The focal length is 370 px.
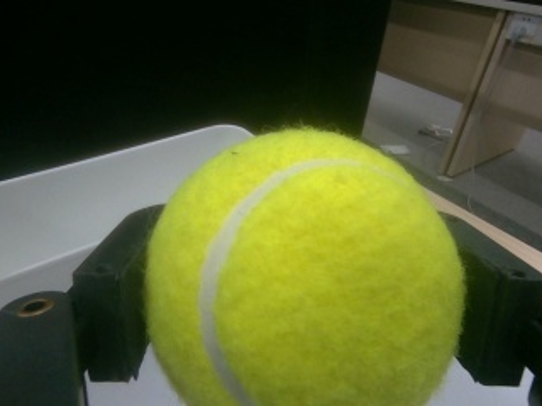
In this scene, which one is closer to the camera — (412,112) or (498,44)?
(498,44)

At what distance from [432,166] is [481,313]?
6.132ft

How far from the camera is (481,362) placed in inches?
2.98

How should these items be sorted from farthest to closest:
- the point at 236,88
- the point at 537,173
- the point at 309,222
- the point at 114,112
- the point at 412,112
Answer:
1. the point at 412,112
2. the point at 537,173
3. the point at 236,88
4. the point at 114,112
5. the point at 309,222

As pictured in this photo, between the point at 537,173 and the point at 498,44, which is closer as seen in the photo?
the point at 498,44

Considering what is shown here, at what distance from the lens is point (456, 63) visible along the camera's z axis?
5.094 feet

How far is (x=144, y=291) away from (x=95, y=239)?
0.783ft

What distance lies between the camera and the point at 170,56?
3.407 ft

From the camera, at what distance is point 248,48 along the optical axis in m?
1.18

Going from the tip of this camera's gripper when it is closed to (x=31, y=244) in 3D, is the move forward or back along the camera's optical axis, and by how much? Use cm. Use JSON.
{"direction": "forward", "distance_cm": 14.3}

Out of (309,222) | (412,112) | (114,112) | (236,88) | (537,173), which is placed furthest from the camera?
(412,112)

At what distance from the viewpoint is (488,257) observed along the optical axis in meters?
0.08

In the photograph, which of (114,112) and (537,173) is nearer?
(114,112)

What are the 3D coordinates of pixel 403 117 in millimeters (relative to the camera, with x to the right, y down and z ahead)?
(791, -510, 2228)

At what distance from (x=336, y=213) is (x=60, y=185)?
249 mm

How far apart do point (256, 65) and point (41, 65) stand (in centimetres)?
64.4

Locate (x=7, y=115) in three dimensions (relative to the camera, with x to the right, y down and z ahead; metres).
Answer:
(-0.648, -0.215, 0.870)

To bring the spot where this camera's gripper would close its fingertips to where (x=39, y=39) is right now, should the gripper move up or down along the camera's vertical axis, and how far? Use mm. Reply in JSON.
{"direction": "up", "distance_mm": 389}

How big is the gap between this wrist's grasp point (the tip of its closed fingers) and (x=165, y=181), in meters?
0.21

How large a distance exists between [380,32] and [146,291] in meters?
1.30

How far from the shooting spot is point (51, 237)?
0.860 ft

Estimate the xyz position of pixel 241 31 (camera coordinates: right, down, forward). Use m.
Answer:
(-0.092, -0.534, 1.136)

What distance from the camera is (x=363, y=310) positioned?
0.06m

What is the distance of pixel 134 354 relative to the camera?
0.07m

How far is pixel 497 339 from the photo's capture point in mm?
73

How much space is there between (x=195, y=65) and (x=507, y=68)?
3.819 feet

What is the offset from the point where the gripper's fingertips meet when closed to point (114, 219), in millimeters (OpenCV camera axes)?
(-128, 4, 174)
